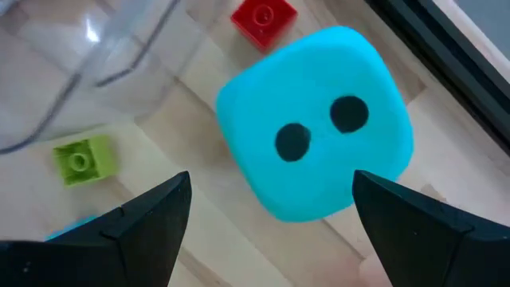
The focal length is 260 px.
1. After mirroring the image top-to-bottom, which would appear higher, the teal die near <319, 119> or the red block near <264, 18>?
the teal die
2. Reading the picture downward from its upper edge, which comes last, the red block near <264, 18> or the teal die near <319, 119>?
the teal die
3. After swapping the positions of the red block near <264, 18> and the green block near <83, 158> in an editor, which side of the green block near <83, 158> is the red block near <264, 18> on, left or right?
left
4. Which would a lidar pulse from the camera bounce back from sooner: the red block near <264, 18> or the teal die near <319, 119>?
the teal die
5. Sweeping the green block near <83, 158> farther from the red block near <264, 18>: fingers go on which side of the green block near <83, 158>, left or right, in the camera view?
right
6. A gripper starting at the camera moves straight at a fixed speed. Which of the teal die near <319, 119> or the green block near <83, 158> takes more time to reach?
the green block
